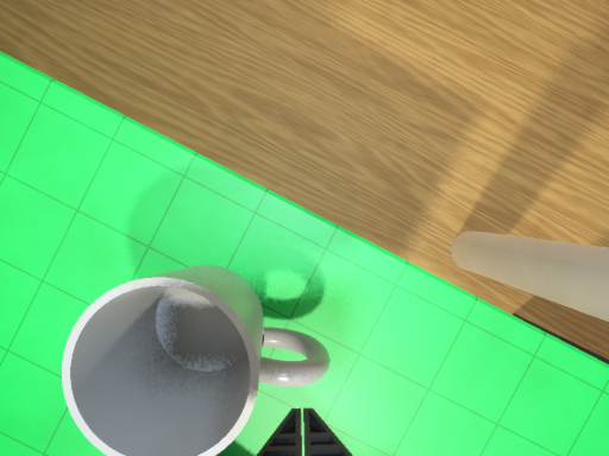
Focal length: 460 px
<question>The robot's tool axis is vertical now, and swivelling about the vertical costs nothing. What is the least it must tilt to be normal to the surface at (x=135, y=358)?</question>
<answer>86 deg.</answer>
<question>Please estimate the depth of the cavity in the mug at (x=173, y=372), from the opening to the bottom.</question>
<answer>81 mm.</answer>
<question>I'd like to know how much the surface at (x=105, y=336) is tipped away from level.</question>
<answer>87 deg.</answer>
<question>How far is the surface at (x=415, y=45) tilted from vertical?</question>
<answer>90 deg.</answer>
